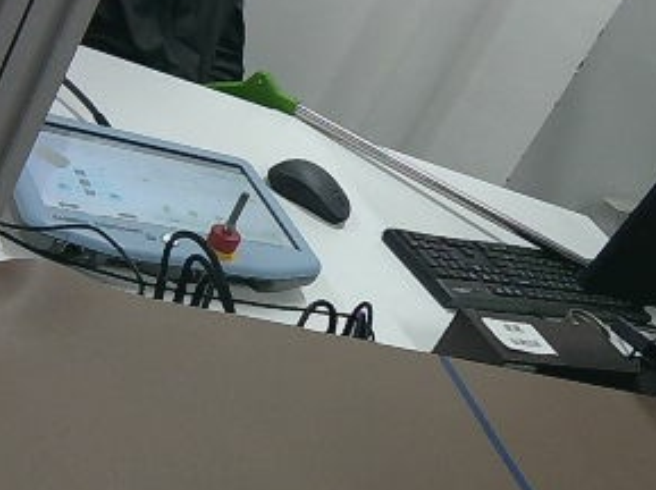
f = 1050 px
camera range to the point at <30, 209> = 0.880 meters
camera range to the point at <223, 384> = 0.659 meters
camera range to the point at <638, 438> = 0.880 meters
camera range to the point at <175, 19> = 1.573 meters
